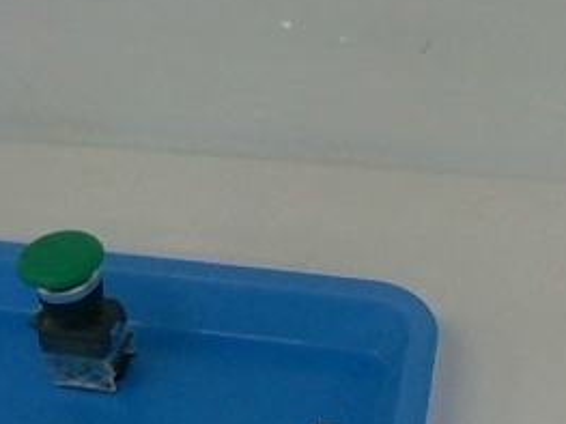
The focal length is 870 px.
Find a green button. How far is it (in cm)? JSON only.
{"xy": [59, 261], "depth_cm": 37.8}
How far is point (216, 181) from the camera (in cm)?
56.3
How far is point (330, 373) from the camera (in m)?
0.427
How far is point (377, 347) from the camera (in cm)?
43.1
